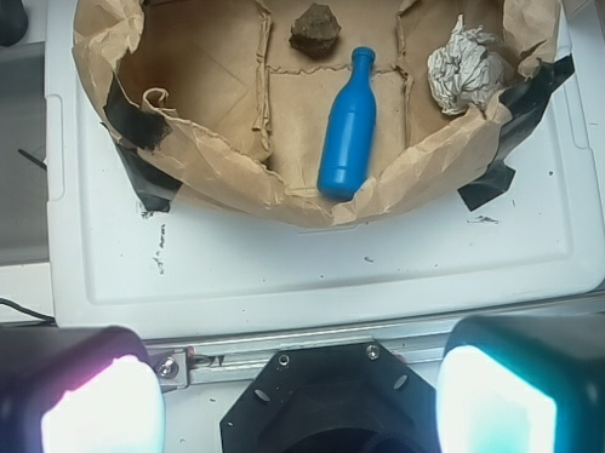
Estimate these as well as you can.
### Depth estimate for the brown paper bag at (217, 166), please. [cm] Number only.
16.9

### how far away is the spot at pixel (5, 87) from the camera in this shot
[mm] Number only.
347

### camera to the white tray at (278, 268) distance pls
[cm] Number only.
29.3

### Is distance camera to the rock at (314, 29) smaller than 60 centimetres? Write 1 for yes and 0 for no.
1

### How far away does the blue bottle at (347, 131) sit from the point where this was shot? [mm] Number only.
275

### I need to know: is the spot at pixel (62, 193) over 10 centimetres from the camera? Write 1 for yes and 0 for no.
1

